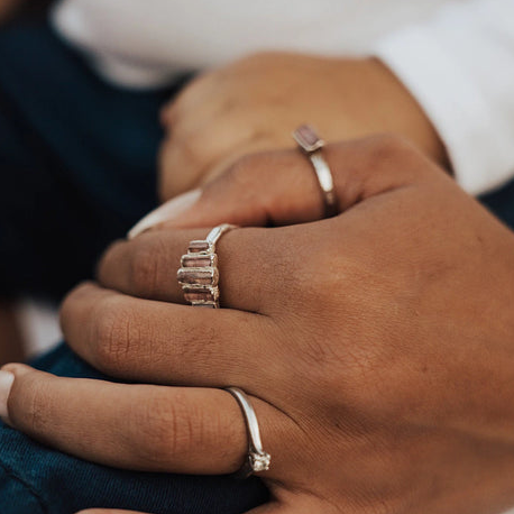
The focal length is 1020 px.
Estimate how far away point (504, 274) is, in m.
0.22
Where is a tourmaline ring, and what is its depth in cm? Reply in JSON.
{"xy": [318, 164], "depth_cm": 23.4}
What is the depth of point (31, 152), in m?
0.31
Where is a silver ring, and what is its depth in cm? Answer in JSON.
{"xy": [254, 437], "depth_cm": 20.4}
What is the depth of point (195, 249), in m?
0.22
